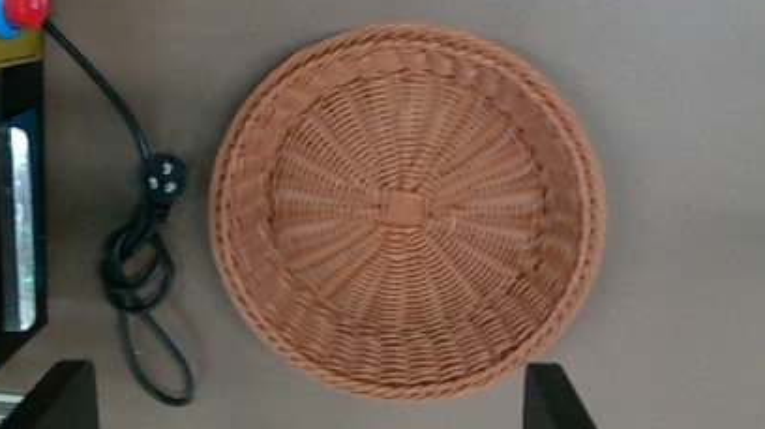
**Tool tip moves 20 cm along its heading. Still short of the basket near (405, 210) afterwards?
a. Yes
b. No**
a

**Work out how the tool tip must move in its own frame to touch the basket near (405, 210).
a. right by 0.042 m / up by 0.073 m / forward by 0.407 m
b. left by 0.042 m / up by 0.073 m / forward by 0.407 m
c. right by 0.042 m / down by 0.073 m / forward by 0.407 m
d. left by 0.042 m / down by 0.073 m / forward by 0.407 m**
c

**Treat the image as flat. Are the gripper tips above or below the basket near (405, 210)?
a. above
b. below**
b

